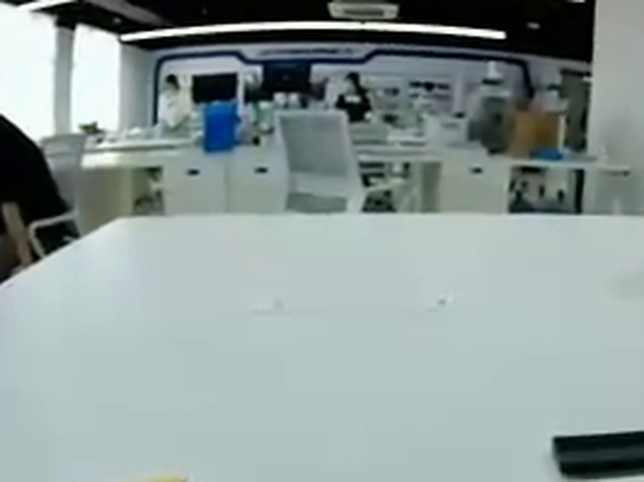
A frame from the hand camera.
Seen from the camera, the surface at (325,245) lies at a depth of ninety-one centimetres.
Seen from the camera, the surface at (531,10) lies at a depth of four hundred fifty-six centimetres.
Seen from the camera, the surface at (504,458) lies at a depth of thirty-one centimetres.
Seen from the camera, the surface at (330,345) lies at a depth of fifty-one centimetres.
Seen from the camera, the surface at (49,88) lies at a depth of four hundred eighty-three centimetres.
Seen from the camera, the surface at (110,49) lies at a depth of five hundred forty centimetres.
